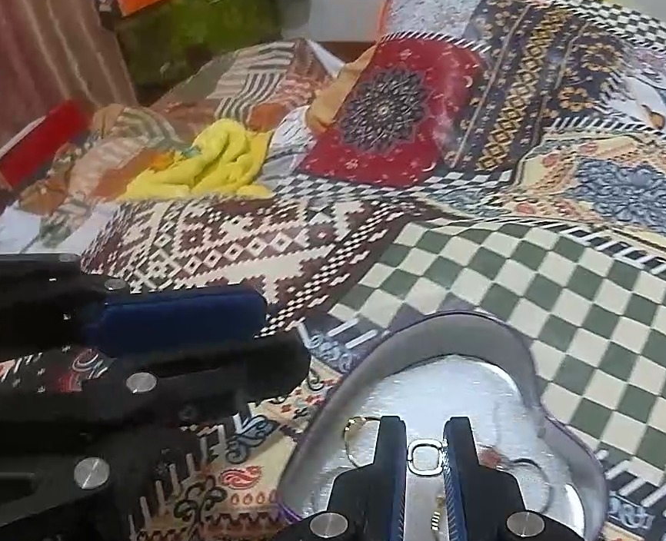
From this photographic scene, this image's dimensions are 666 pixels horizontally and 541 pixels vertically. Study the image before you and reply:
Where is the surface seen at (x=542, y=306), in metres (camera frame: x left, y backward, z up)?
(-0.093, -0.197, -0.015)

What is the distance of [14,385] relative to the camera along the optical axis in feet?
0.753

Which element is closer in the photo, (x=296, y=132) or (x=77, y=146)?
(x=296, y=132)

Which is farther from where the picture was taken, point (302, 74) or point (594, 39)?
point (302, 74)

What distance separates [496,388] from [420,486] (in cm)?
4.6

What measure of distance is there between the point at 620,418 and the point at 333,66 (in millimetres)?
879

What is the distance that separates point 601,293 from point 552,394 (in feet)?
0.186

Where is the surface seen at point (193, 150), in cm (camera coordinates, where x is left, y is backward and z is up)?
(18.4, -58.6, 15.6)

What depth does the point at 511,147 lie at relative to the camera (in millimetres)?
441

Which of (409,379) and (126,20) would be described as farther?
(126,20)

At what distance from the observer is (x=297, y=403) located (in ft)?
0.652

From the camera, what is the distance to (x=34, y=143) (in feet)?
3.284

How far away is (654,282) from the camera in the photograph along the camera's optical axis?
18.7 cm

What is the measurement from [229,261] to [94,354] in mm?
93

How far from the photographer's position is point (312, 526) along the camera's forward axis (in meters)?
0.076

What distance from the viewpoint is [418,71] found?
0.506 meters

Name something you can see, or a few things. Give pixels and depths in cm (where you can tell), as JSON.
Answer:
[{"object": "heart-shaped tin", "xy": [471, 336], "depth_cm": 17.0}, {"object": "gold-coloured ring", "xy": [358, 425]}, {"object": "small squarish silver ring", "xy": [425, 460]}, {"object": "yellow cloth", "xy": [214, 161], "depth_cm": 57.3}]

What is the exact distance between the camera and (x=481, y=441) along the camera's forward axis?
5.71 inches
